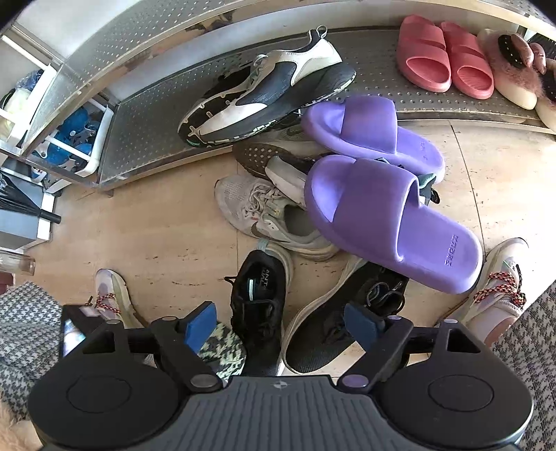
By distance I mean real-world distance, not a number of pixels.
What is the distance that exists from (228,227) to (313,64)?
320 mm

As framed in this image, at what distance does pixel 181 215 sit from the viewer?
51.1 cm

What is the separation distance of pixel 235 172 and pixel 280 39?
1.187ft

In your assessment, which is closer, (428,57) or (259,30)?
(428,57)

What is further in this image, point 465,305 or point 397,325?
point 465,305

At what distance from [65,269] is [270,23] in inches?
36.16

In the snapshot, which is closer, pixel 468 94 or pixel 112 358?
pixel 112 358

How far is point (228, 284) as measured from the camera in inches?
18.00

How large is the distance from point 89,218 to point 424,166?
2.727ft

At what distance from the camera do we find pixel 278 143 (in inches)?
14.98

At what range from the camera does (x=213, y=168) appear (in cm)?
51.1

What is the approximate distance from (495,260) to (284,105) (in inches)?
16.22

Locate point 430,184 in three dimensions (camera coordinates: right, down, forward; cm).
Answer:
(21.8, -8.3, 32.3)

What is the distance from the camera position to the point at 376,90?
1.293 feet

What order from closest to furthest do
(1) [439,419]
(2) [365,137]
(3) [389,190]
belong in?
(1) [439,419]
(3) [389,190]
(2) [365,137]

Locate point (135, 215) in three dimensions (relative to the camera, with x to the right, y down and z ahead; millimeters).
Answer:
(-352, -63, 551)

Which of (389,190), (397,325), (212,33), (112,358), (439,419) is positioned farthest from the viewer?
(212,33)

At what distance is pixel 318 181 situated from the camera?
11.69 inches

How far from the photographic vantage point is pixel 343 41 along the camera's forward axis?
0.433 metres

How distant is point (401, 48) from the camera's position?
0.361 m

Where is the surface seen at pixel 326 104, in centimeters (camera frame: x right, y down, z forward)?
(6.5, -19.3, 32.2)

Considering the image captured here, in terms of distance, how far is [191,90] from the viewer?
0.509m

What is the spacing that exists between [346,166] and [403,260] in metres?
0.129
